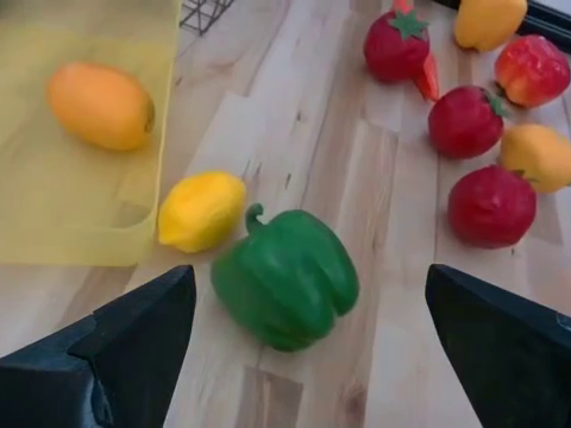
### please estimate depth for pixel (339,195)
Roughly is fine.
approximately 337 mm

### Which is closer to where the photo was taken from, pixel (98,344) or pixel (352,63)?
pixel (98,344)

### Estimate the real-world distance between pixel (309,95) and pixel (352,63). Roughly is fine.
approximately 85 mm

### Give me the depth of pixel (441,174). Roughly is fine.
approximately 381 mm

### depth of pixel (528,142)
Roughly is fine.
approximately 372 mm

### Is the separation between pixel (258,111) and the camera under 200 mm? Yes or no?
no

### Estimate depth: pixel (309,95). Roughly is fine.
approximately 395 mm

